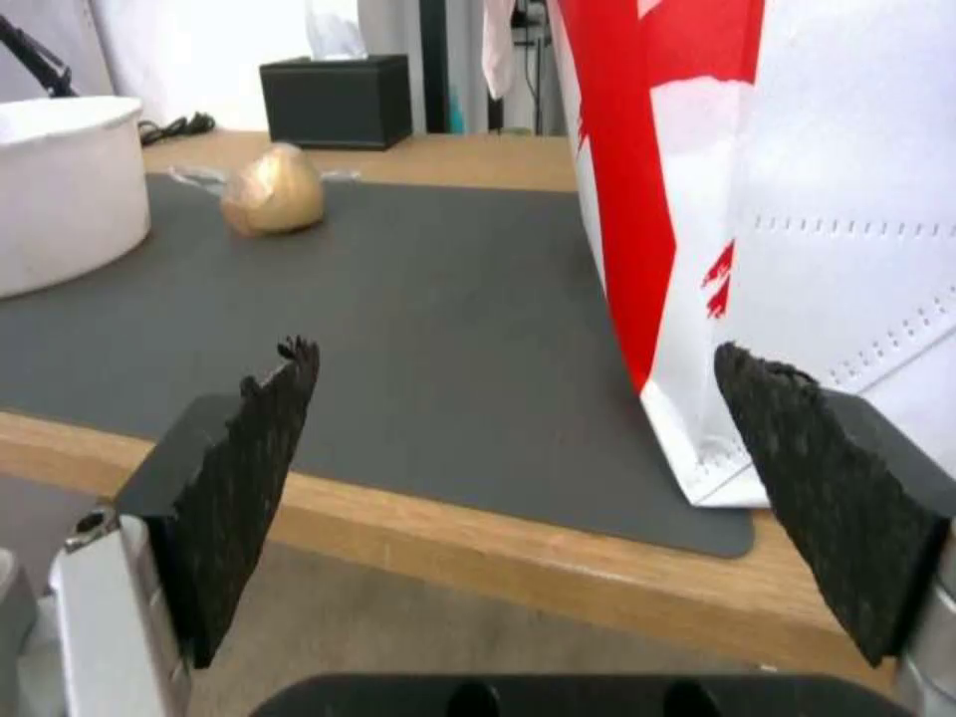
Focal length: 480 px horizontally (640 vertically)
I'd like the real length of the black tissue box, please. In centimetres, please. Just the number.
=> 22.8
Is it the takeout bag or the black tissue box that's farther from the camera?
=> black tissue box
